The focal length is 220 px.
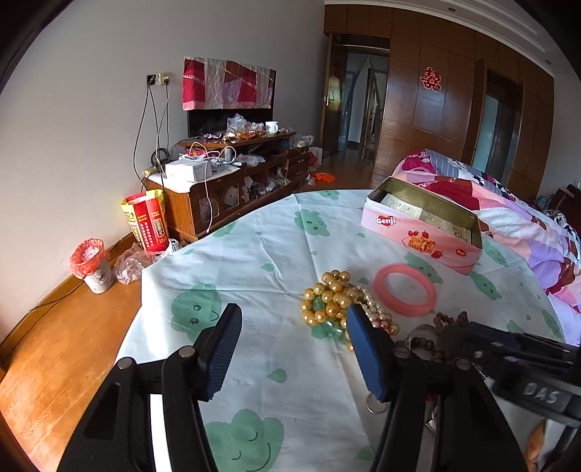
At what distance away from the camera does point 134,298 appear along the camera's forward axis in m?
0.87

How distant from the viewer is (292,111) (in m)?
2.15

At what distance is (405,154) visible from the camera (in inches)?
101.13

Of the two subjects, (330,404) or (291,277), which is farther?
(291,277)

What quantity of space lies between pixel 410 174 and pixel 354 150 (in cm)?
341.0

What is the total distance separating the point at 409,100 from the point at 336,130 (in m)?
1.41

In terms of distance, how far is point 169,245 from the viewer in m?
1.14

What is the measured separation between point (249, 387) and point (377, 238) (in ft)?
0.85

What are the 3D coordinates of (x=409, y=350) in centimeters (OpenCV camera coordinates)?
(4.6, 3.9, 7.3)

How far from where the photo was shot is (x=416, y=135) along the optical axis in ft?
7.70

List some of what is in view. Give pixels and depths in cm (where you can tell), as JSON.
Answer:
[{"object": "round table", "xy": [235, 261], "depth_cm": 23.2}, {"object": "cluttered cabinet", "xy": [232, 181], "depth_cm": 122.8}, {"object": "bed", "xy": [508, 211]}, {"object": "metal ring", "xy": [376, 403]}, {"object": "open pink Genji tin", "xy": [421, 232], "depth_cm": 27.5}, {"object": "pink bangle", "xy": [405, 288]}]

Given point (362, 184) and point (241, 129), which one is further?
point (362, 184)

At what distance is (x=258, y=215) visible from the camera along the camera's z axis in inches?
12.38

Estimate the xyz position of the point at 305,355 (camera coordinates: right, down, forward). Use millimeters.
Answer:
(10, 80, 157)

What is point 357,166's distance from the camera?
318.7 cm

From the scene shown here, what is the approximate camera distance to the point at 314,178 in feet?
7.23

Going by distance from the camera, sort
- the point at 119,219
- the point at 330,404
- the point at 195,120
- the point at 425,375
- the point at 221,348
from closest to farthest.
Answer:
the point at 425,375
the point at 221,348
the point at 330,404
the point at 119,219
the point at 195,120

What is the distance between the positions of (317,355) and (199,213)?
1090 mm
